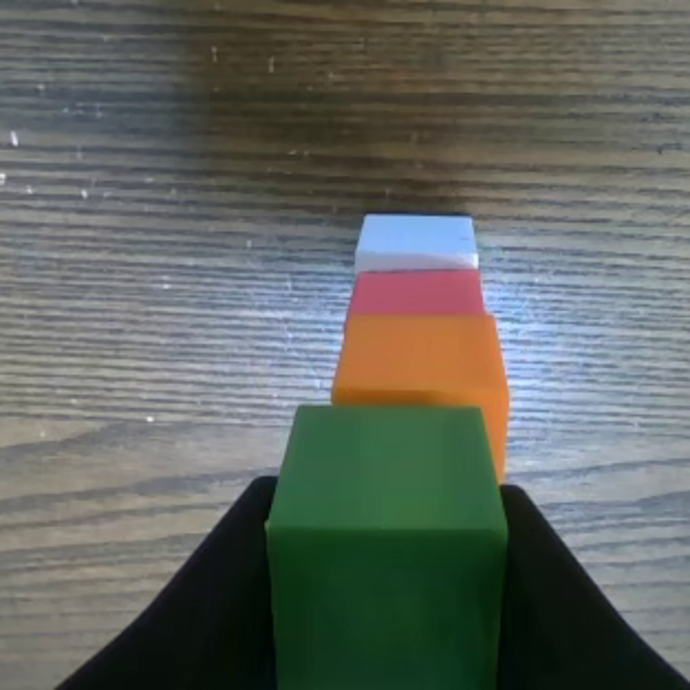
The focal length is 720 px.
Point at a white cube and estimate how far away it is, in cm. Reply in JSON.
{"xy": [408, 241], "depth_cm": 15.8}
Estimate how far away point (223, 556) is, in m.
0.079
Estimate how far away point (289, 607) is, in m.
0.085
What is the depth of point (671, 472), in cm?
19.9
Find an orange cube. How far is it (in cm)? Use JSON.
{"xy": [422, 360], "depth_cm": 11.6}
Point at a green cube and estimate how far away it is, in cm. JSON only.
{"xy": [389, 527], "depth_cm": 8.3}
